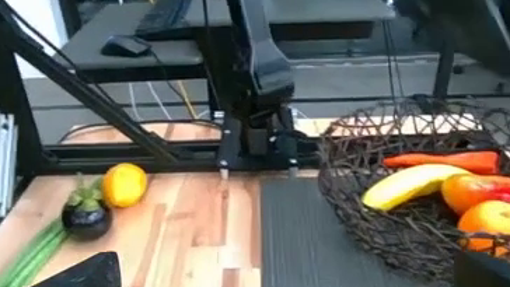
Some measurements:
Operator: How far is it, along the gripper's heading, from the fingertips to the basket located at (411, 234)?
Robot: Approximately 31.3 cm
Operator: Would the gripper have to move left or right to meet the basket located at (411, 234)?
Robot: Right
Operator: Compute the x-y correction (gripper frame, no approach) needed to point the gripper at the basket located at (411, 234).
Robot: Right: 15.0 cm / down: 14.5 cm
